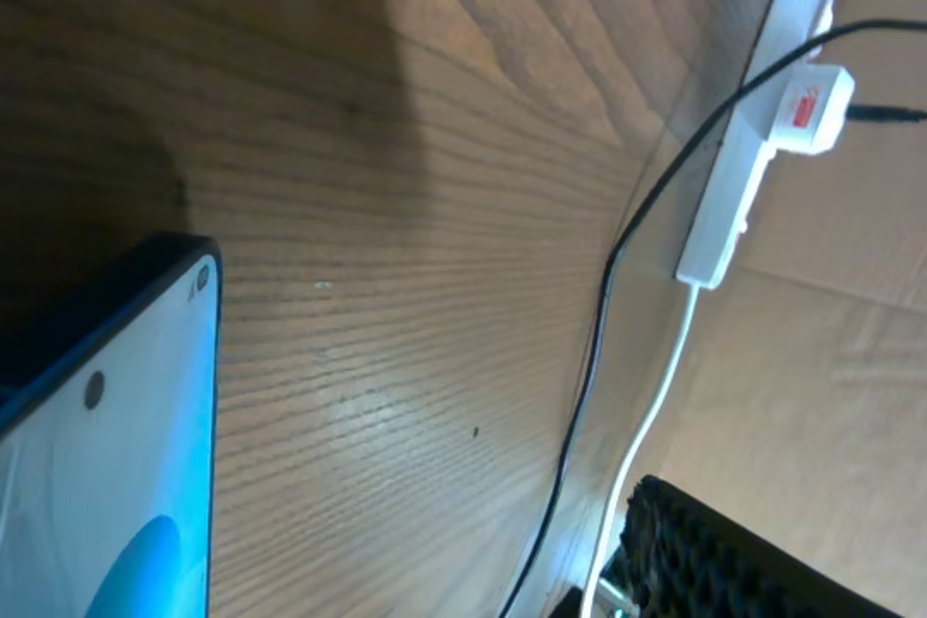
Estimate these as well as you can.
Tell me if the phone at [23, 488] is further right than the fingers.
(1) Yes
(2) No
2

